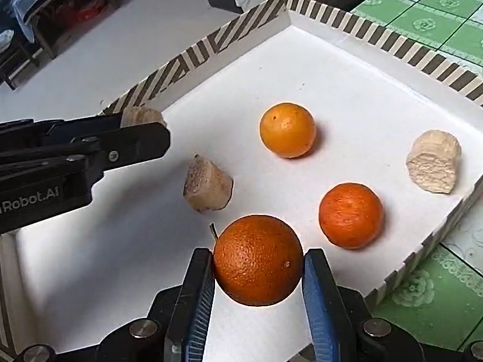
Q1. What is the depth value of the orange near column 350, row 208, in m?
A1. approx. 0.165 meters

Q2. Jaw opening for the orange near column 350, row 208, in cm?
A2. approx. 3.2 centimeters

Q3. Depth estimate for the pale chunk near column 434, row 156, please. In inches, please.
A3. approx. 6.6 inches

